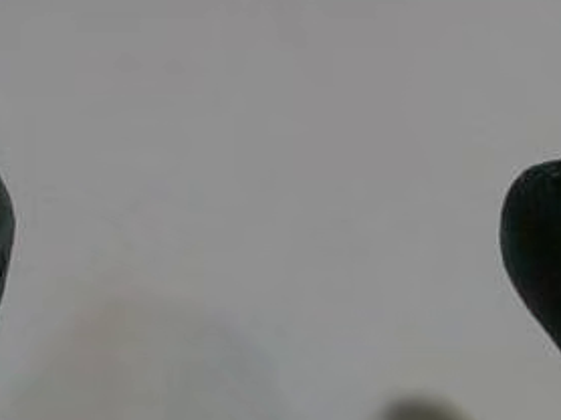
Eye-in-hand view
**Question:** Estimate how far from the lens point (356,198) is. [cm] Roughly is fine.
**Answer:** around 18 centimeters

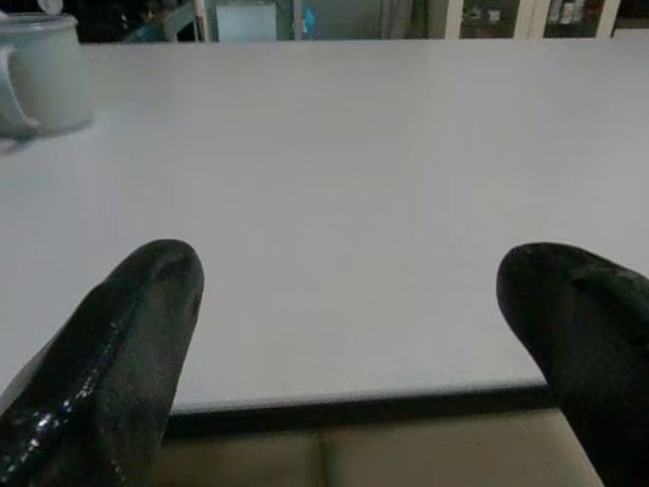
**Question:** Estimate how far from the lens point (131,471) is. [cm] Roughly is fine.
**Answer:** around 7 centimeters

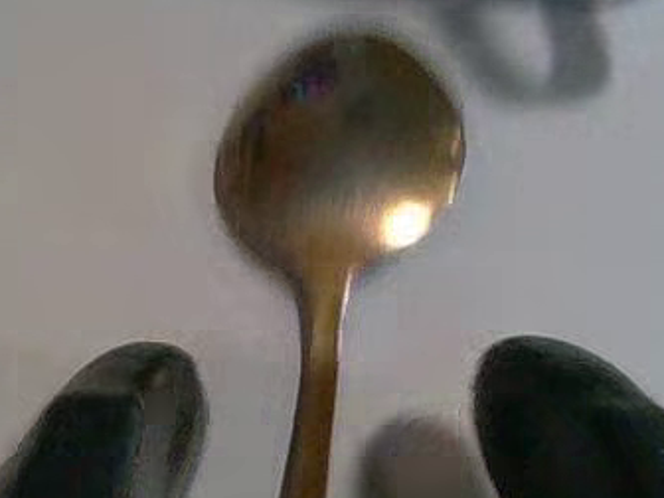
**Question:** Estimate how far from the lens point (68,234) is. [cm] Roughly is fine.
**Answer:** around 13 centimeters

